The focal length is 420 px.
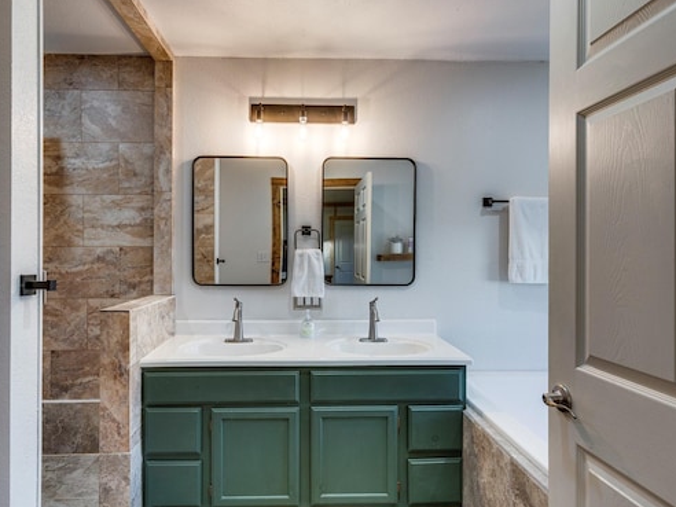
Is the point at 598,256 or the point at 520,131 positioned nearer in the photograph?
the point at 598,256

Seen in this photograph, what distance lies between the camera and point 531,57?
2.60m

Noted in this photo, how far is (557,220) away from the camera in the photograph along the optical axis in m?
1.12

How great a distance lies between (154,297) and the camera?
231 cm

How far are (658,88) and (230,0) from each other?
1801mm

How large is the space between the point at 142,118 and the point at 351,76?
4.22ft

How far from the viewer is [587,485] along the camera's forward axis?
3.28ft

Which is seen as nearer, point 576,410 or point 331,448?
point 576,410

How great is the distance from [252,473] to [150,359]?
72 cm

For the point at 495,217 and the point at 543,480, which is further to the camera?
the point at 495,217

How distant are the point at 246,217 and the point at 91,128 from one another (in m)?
1.07

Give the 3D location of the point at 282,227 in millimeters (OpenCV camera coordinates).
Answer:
(-339, -157, 2483)

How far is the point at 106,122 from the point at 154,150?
334mm

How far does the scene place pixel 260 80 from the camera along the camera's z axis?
248 cm

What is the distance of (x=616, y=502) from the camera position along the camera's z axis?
0.91m

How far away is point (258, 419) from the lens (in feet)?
6.42

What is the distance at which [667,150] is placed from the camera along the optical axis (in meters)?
0.81

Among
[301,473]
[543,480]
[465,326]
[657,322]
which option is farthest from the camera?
[465,326]

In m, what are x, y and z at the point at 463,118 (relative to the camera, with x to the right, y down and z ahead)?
(0.76, -0.82, 2.61)

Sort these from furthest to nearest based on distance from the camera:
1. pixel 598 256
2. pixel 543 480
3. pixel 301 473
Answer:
pixel 301 473 → pixel 543 480 → pixel 598 256

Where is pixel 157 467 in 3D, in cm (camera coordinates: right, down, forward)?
(-85, 101, 190)

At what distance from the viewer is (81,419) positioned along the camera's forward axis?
2.36 metres

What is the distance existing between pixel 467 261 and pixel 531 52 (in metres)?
1.28
